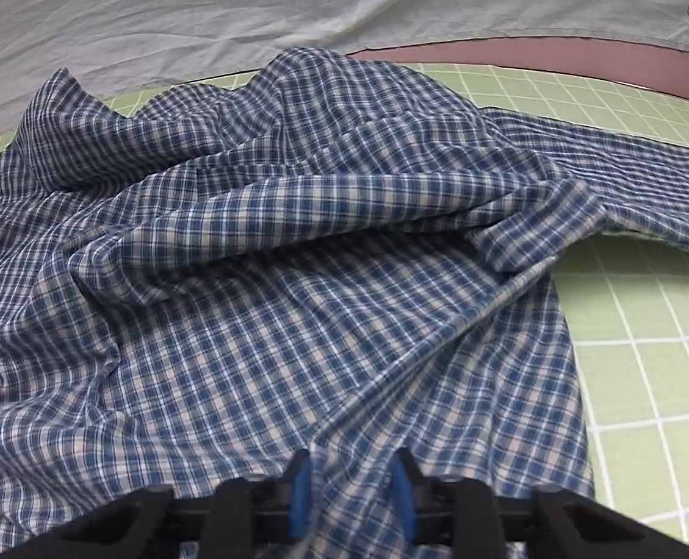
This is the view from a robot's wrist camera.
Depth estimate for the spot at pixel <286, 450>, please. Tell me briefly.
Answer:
It's roughly 17.1 cm from the lens.
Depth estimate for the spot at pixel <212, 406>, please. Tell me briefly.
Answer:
It's roughly 18.7 cm from the lens.
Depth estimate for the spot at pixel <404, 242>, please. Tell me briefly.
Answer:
It's roughly 23.7 cm from the lens.
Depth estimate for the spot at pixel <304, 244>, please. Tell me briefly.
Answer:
It's roughly 23.8 cm from the lens.
